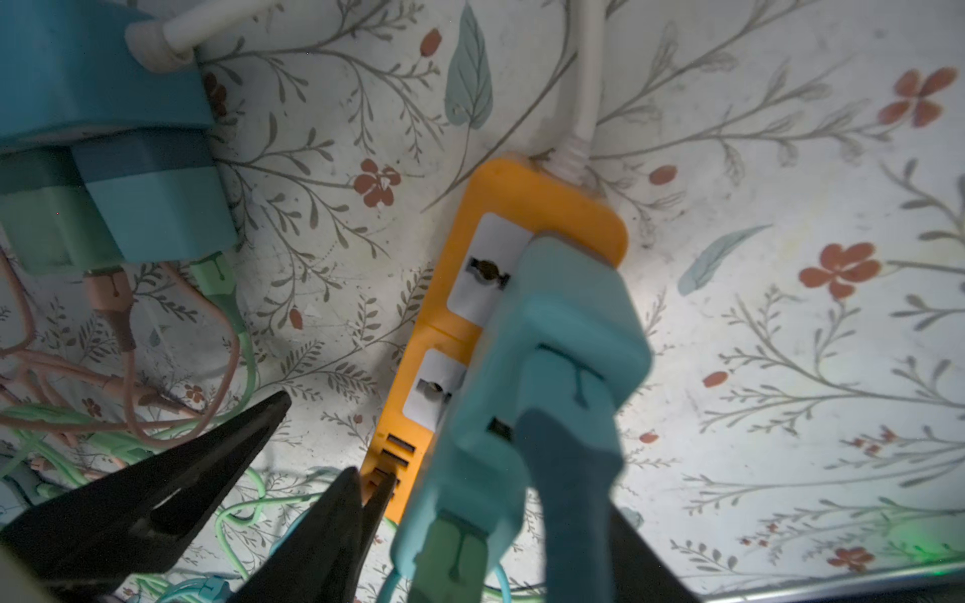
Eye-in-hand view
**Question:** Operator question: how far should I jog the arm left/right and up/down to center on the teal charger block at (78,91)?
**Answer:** Left 10.9 centimeters, up 9.4 centimeters.

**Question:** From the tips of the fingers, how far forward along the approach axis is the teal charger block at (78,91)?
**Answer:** Around 4.4 centimeters.

